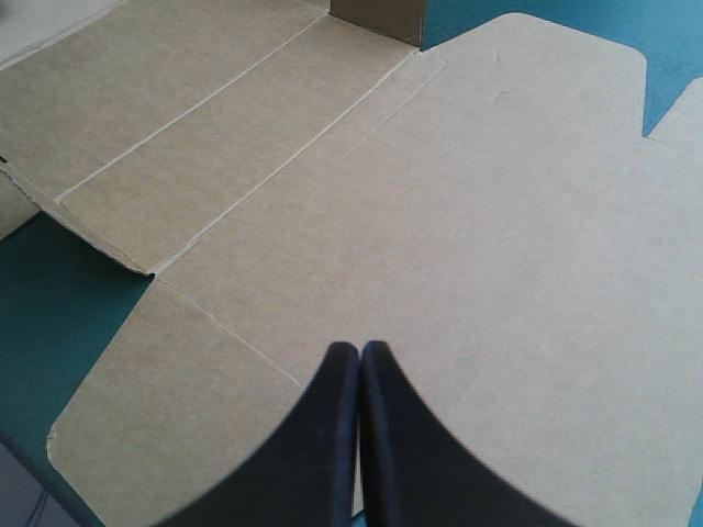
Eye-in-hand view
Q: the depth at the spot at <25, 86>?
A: around 432 millimetres
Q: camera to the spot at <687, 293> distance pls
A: around 300 millimetres
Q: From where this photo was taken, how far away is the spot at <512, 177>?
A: around 357 millimetres
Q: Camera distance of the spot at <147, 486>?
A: around 248 millimetres
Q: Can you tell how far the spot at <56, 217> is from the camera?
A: around 342 millimetres
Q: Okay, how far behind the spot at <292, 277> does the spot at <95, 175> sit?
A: around 57 millimetres
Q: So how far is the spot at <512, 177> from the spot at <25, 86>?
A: around 379 millimetres
